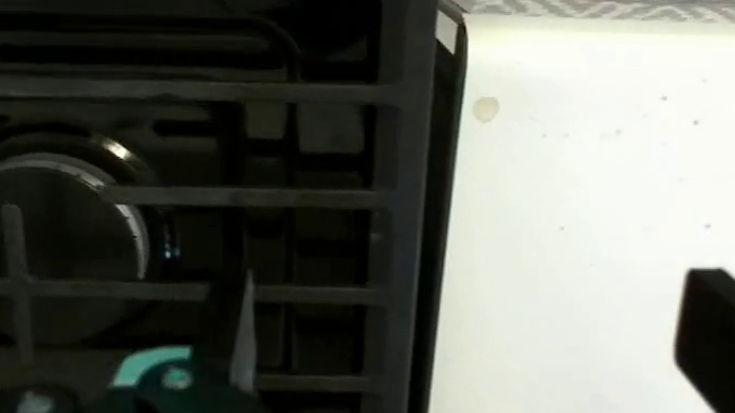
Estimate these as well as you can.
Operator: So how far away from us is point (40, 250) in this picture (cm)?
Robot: 39.4 centimetres from the camera.
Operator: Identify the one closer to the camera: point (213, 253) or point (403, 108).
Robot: It's point (403, 108).
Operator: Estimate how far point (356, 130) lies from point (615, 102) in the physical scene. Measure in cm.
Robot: It comes to 12.8 centimetres.
